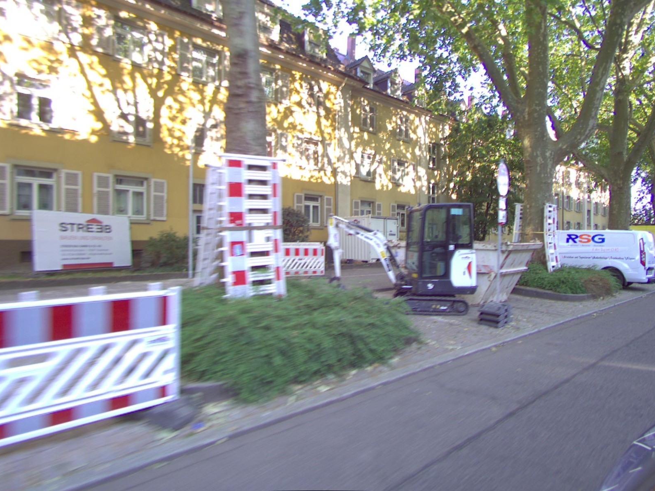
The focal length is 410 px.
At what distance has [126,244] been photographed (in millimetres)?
14651

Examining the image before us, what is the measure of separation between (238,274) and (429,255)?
500 cm

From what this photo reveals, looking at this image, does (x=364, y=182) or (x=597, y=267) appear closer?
(x=597, y=267)

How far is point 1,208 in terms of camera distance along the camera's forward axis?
12806 mm

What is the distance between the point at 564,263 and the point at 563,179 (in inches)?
1512

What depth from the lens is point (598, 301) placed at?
10428 mm

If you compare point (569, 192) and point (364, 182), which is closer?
point (364, 182)

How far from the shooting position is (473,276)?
28.3 ft

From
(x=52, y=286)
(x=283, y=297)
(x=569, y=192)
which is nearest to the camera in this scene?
(x=283, y=297)

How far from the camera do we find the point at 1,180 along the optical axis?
12.8m

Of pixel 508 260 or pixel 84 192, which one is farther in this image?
pixel 84 192

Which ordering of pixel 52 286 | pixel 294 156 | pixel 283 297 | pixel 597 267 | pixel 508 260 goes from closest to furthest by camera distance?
1. pixel 283 297
2. pixel 508 260
3. pixel 52 286
4. pixel 597 267
5. pixel 294 156

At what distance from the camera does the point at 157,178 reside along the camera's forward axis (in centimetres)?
1609

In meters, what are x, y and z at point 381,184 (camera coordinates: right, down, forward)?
(3.39, -3.69, 25.70)

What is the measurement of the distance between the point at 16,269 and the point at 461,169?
28.6 m

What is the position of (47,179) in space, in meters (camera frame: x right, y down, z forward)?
(-9.66, -2.19, 13.80)

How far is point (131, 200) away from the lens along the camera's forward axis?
51.3 ft

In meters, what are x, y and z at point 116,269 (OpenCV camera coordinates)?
(-7.86, 0.85, 14.99)

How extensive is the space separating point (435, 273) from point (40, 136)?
534 inches

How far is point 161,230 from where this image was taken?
13964 millimetres

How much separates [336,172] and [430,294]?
1456cm

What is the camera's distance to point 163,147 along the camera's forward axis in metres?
16.3

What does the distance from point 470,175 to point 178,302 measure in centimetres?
2723
